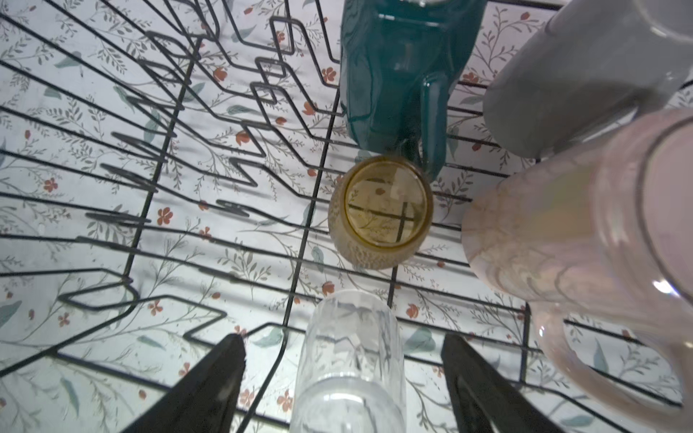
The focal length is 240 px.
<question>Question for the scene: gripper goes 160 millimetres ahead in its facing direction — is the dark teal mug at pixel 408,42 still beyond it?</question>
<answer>no</answer>
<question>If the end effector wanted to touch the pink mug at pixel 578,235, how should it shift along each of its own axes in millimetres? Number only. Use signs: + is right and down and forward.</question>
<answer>(96, -35, 23)</answer>
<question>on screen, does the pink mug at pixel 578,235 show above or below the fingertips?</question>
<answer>above</answer>
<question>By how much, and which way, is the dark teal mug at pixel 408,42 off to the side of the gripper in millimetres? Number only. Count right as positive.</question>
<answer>30</answer>
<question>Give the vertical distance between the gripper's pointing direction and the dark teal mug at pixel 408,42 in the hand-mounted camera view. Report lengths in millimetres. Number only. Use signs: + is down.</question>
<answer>-104</answer>
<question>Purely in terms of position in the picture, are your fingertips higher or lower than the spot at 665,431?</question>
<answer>higher</answer>
